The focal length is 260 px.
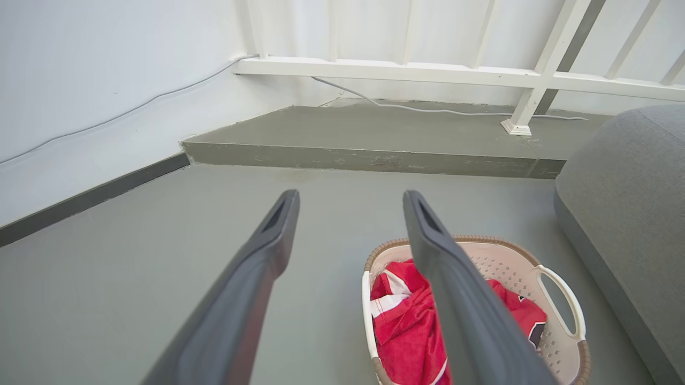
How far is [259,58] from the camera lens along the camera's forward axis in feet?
2.327

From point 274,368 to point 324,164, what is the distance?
1.638 ft

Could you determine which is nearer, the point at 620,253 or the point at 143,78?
the point at 620,253

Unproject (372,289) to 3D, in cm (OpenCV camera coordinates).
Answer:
(5.3, 18.2, 44.5)

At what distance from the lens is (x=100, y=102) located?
0.558 meters

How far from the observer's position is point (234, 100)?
2.517 feet

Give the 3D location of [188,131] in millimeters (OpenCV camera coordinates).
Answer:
(-429, -145, 724)

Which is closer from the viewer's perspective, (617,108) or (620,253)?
(620,253)

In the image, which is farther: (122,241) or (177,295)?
(122,241)

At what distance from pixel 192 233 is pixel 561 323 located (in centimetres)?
70.4

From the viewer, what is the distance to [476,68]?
27.25 inches

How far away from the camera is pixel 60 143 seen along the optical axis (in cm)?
54.4

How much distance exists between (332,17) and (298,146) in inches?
13.04

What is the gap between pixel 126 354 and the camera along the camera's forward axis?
1.358 ft

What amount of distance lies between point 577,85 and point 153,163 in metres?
1.194

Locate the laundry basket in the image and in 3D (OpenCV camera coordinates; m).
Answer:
(503, 262), at (0.282, 0.138, 0.447)

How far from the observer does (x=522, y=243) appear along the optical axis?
58.5 centimetres

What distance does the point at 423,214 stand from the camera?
9.3 centimetres
